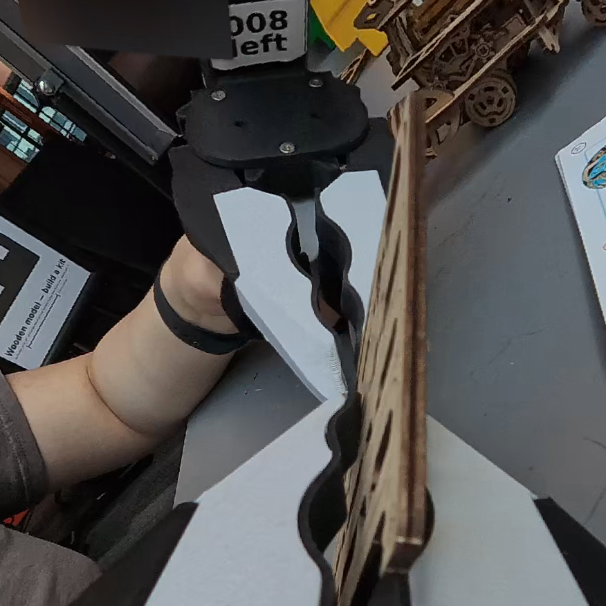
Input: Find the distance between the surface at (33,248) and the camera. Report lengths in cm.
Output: 96 cm
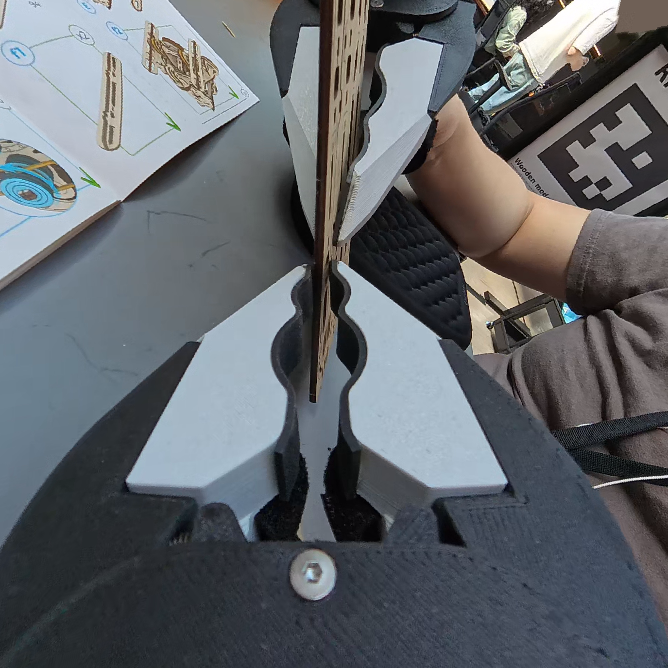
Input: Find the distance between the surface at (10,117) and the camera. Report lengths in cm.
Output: 13 cm
